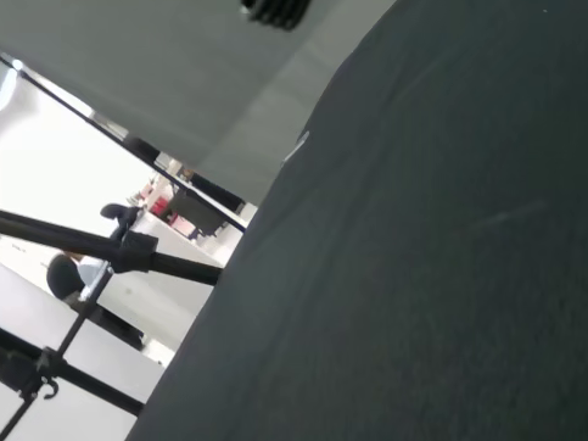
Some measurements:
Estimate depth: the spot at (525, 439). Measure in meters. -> 0.17
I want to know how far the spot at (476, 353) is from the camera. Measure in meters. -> 0.21
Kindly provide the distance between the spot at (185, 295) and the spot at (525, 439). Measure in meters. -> 2.56
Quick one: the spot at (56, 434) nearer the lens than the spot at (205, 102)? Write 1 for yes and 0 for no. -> 0
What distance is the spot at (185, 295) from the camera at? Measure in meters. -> 2.68
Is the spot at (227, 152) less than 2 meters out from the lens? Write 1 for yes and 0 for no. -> 1
